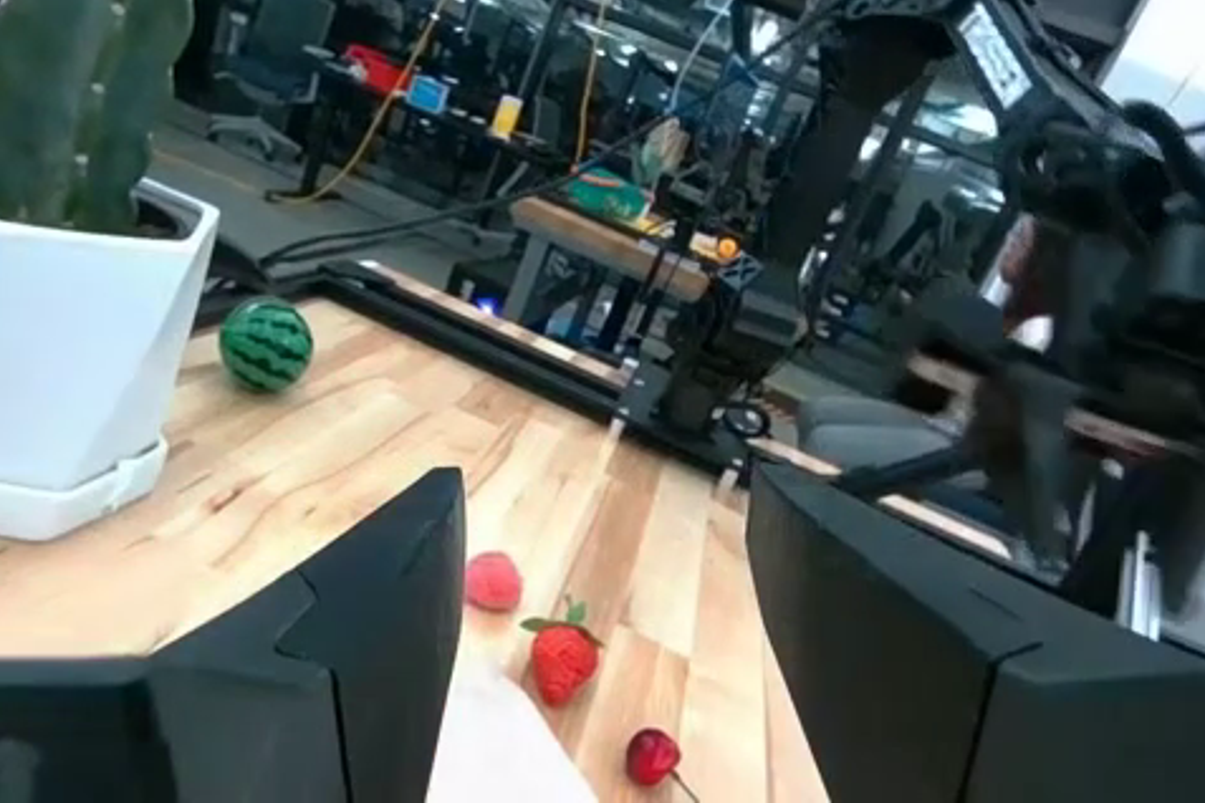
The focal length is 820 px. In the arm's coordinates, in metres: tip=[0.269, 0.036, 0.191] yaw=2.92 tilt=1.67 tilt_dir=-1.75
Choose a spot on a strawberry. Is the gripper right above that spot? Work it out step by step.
Strawberry: at (564, 660)
Where the gripper would land: below the image
Error right in the image ~ 0.075 m
Error up in the image ~ 0.231 m
Image right, in the arm's axes = (cos(yaw), sin(yaw)) = (cos(2.92), sin(2.92)) = (-0.976, 0.220)
Image up, in the arm's axes = (-sin(yaw), cos(yaw)) = (-0.220, -0.976)
Move = error right * image right + error up * image up = 0.075 * (-0.976, 0.220) + 0.231 * (-0.220, -0.976) = (-0.124, -0.209) m
Goal = tip + move = (0.269, 0.036) + (-0.124, -0.209) = (0.145, -0.173) m
Length of the move = sqrt((-0.124)**2 + (-0.209)**2) = 0.243 m
Lined up (within 0.02 m)? 0.243 >= 0.02, so no
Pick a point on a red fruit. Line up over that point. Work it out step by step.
Red fruit: at (493, 584)
Where the gripper would land: below the image
Error right in the image ~ 0.039 m
Error up in the image ~ 0.282 m
Image right, in the arm's axes = (cos(yaw), sin(yaw)) = (cos(2.92), sin(2.92)) = (-0.976, 0.220)
Image up, in the arm's axes = (-sin(yaw), cos(yaw)) = (-0.220, -0.976)
Move = error right * image right + error up * image up = 0.039 * (-0.976, 0.220) + 0.282 * (-0.220, -0.976) = (-0.100, -0.267) m
Goal = tip + move = (0.269, 0.036) + (-0.100, -0.267) = (0.169, -0.231) m
Length of the move = sqrt((-0.100)**2 + (-0.267)**2) = 0.285 m
Lined up to begin with (within 0.02 m)? 0.285 >= 0.02, so no
